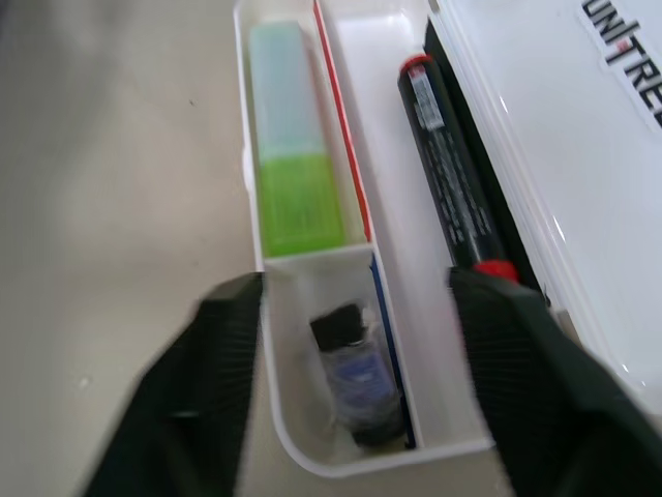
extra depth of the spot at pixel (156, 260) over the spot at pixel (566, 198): 31 mm
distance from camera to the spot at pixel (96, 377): 141 mm
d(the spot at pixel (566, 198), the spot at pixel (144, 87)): 197 mm
